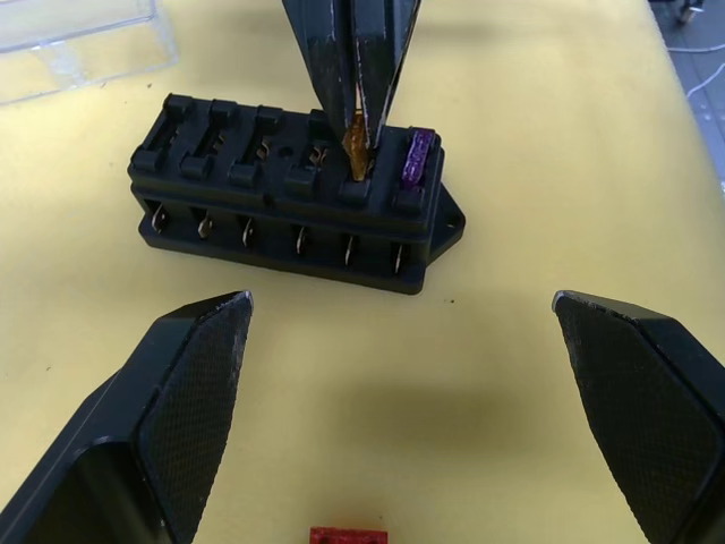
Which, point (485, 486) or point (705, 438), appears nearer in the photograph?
point (705, 438)

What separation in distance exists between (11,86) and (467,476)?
0.760ft

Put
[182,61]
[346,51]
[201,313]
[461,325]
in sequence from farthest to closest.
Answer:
[182,61] → [461,325] → [346,51] → [201,313]

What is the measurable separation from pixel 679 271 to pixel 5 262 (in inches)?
8.71

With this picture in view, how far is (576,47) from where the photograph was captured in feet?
0.643

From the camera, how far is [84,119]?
0.181m

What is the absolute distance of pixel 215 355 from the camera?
81 mm

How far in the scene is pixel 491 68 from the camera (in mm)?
189

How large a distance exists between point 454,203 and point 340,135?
0.151 ft

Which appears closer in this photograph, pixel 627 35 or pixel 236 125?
pixel 236 125

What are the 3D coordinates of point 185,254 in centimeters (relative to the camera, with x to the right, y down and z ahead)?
(-6.0, -0.6, 15.0)

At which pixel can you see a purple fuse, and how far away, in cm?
[418,155], 12.0 cm

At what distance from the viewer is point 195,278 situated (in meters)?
0.146

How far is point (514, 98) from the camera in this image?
0.180m

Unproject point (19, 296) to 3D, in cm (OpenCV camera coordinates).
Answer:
(-11.2, 0.8, 14.3)

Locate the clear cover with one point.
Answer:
(79, 39)

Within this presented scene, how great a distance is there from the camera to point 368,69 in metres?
0.106

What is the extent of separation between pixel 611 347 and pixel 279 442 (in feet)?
0.273

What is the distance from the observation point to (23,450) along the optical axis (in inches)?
4.71
